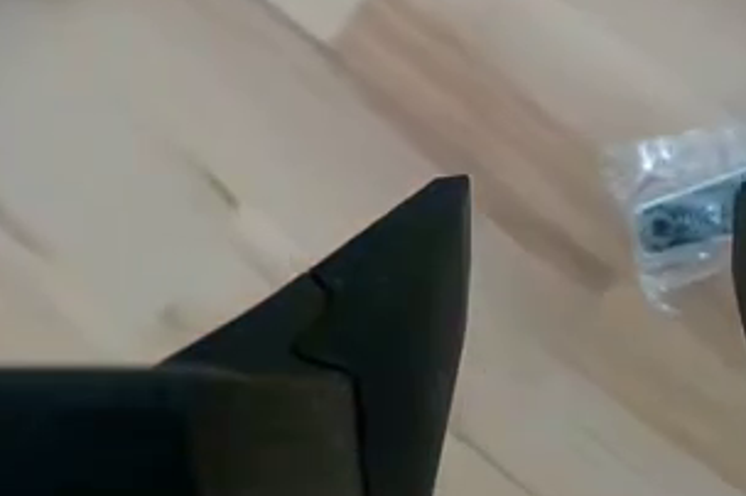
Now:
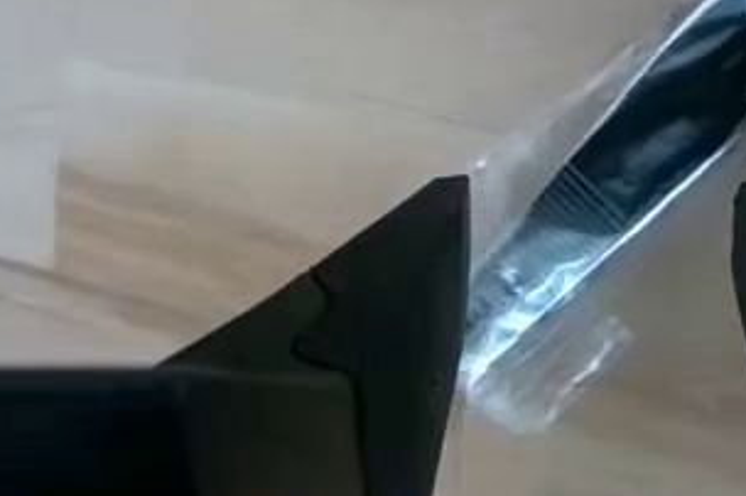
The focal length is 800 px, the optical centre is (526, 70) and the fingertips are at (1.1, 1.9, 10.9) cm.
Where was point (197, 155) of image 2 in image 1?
[502, 26]
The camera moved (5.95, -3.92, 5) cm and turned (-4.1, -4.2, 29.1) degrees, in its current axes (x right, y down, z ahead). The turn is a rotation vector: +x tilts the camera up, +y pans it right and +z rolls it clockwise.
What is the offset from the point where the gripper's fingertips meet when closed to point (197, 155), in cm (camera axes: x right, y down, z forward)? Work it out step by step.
In image 1: (502, 26)
Lens distortion: small
With the camera's turn undone = (502, 26) rotated by (4.1, 4.2, -29.1) degrees = (525, -27)
Shift in x = 525 - 197 = 328 px
Pixels from centre = 525 - 526 = -1 px
Depth = (focal length * move right - pixels from centre * move ahead) / shift = (800 * 5.95 - (-1) * 5) / 328 = (4760 - (-5)) / 328 = 4765 / 328 = 14.5 cm
Right of the camera = (x - centre x) * depth / focal length = (197 - 526) * 14.5 / 800 = -6.0 cm
Down from the camera = (y - centre y) * depth / focal length = (155 - 70) * 14.5 / 800 = 1.5 cm
From the fingertips = (right, down, depth) - fingertips = (-6.0, 1.5, 14.5) - (1.1, 1.9, 10.9) = (-7.1, -0.4, 3.6) cm
Between the fingers? no
